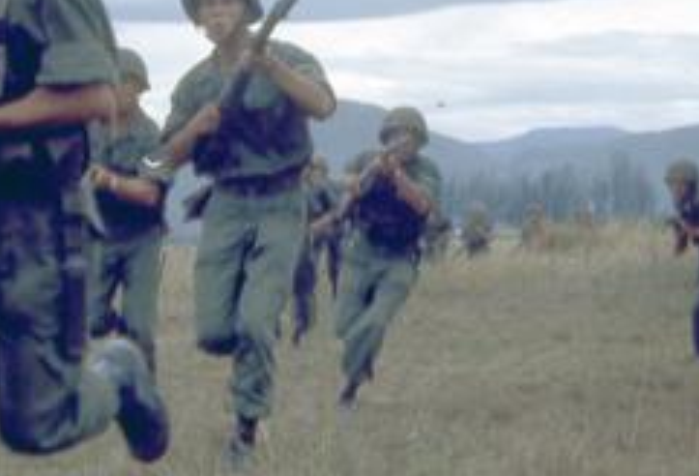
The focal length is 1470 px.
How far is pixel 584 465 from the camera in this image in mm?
7575

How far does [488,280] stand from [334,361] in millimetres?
10694

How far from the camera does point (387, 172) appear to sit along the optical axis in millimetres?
9885

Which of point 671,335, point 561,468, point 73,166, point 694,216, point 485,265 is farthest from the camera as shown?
point 485,265

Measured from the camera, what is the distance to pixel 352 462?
775 cm

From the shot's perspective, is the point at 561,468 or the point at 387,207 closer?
the point at 561,468

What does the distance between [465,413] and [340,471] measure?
7.64 ft

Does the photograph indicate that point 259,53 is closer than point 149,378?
No

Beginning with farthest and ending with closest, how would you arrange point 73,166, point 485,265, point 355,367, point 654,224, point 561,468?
1. point 654,224
2. point 485,265
3. point 355,367
4. point 561,468
5. point 73,166

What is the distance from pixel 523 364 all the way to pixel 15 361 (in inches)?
334

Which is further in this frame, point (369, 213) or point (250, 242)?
point (369, 213)

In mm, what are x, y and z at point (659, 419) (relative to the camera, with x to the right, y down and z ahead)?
(1898, 1115, 9098)

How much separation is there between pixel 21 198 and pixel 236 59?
3.55 m

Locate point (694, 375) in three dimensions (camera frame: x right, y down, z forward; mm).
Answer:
(2623, 1056, 11344)

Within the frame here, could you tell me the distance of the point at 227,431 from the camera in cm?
895

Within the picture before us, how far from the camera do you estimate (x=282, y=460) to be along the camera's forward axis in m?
7.78

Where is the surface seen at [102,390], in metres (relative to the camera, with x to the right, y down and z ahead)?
(-0.88, 0.54, 5.19)

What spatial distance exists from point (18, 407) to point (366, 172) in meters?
5.47

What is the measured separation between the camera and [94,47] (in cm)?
459

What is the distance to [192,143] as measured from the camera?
26.2 ft

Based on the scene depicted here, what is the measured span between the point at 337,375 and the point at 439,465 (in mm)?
4431

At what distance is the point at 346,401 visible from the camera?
9.98 m

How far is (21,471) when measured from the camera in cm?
750
